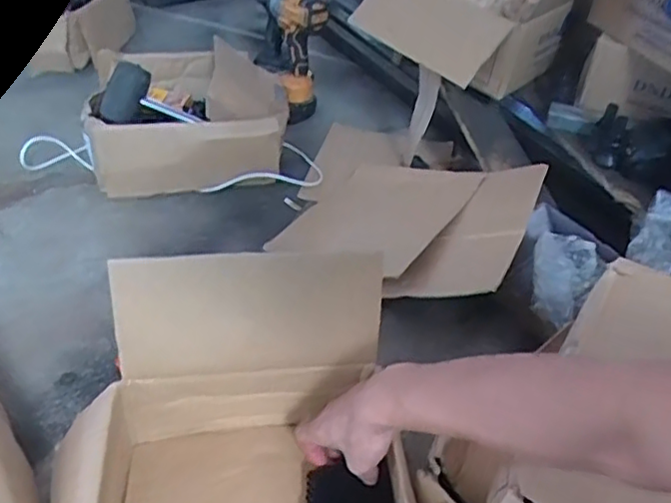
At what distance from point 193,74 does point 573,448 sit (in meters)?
1.18

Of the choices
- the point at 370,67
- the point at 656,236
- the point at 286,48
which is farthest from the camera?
the point at 370,67

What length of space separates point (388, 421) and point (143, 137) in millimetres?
757

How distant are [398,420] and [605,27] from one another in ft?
2.97

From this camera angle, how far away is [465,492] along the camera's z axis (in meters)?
0.61

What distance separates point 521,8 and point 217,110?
2.452ft

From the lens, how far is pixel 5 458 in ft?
1.97

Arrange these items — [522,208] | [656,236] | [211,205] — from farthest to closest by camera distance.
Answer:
[211,205]
[522,208]
[656,236]

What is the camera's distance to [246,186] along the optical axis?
3.771 ft

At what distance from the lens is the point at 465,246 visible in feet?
3.06

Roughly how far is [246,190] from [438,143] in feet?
1.59

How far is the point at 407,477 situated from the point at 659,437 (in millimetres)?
278

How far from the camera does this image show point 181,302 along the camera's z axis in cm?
62.7

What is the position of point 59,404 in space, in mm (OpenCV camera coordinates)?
(-342, 190, 789)

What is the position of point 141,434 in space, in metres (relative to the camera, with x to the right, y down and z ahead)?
(-0.216, 0.203, 0.707)

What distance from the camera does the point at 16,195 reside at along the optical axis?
3.676 feet

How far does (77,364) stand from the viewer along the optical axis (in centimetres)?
84.0

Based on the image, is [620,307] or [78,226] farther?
[78,226]

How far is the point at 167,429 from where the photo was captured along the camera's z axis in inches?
28.14

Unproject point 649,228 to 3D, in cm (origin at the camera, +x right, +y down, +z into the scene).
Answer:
(41.1, -3.1, 83.4)

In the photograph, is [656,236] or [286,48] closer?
[656,236]

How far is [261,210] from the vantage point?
1.16 m

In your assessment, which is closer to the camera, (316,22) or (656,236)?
(656,236)
